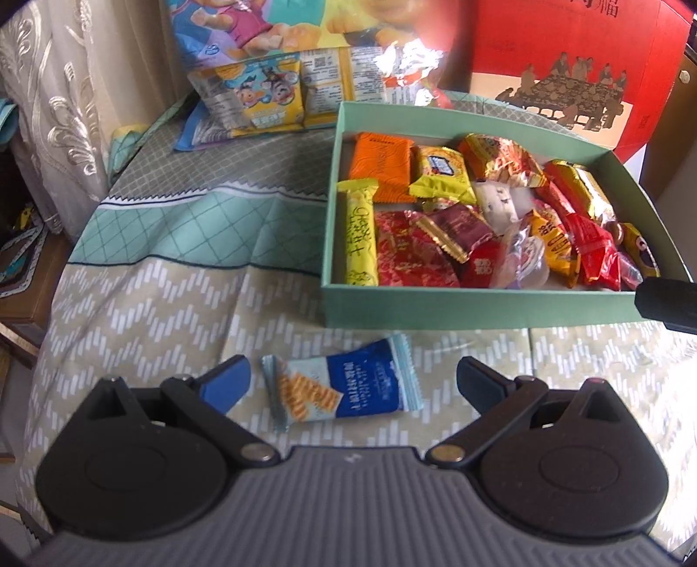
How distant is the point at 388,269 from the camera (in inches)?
9.71

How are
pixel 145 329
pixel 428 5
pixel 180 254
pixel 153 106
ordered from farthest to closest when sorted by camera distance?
pixel 153 106
pixel 428 5
pixel 180 254
pixel 145 329

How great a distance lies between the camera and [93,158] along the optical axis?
0.344m

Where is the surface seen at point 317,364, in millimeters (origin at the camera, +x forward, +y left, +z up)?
(205, 23, -55)

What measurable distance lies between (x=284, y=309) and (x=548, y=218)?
255 millimetres

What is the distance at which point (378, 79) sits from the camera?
32.7cm

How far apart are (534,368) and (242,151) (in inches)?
14.58

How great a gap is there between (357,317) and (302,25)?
323mm

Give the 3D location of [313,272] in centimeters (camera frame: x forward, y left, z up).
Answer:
(25.8, 3.1, 0.6)

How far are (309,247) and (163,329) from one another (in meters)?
0.141

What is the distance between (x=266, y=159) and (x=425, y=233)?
190 mm

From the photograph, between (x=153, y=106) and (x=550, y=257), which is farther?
(x=153, y=106)

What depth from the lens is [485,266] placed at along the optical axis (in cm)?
23.9

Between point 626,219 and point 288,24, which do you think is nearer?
point 288,24

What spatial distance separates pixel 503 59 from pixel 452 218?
32.7cm

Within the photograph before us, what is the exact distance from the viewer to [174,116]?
0.408 meters

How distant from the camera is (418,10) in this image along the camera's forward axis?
0.287m

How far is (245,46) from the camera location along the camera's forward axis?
28.1cm

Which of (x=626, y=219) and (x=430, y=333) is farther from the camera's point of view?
(x=626, y=219)

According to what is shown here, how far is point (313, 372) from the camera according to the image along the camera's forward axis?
0.663 ft

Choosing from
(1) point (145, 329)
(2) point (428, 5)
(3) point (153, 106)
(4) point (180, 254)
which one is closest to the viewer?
(1) point (145, 329)

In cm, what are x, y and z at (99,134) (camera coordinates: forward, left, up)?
(34.0, 38.0, 21.9)

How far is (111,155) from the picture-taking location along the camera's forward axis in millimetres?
378
